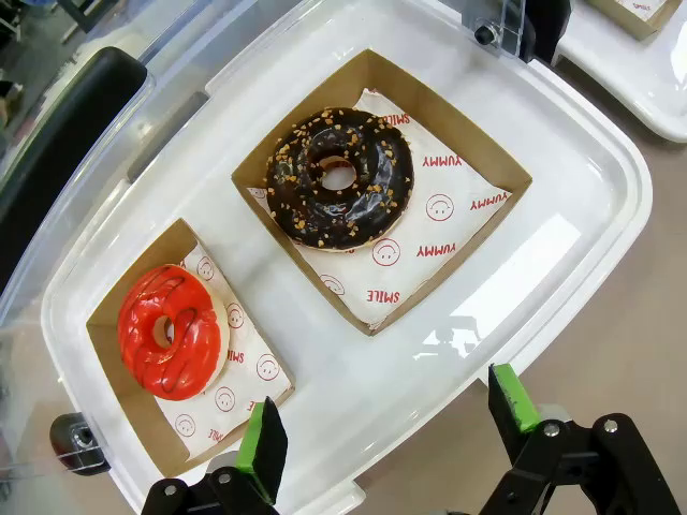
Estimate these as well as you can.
How far into the scene is the red donut @ (170, 332), counting from the camera? Use a full sentence.
From where the picture was taken, the red donut @ (170, 332) is about 248 mm away.
Tell me the distance from the viewpoint to the nut donut @ (340, 177). Use a full sentence.
Seen from the camera, the nut donut @ (340, 177) lies at a depth of 242 mm.
Q: distance between pixel (87, 307) and the nut donut @ (340, 177)? Use a full sentence.
Taking depth into account, pixel (87, 307) and the nut donut @ (340, 177) are 252 mm apart.
How far is pixel (534, 320) from where the picture was taken? Use a full sentence.
Pixel (534, 320) lies at roughly 204 mm from the camera.
How much distance lies between the red donut @ (170, 332) and pixel (587, 207), point to point? Use a full sentence.
Taking depth into account, the red donut @ (170, 332) and pixel (587, 207) are 292 mm apart.
What's the depth of pixel (587, 207) in this frame? Use a full sentence.
The camera sees pixel (587, 207) at a depth of 217 mm.
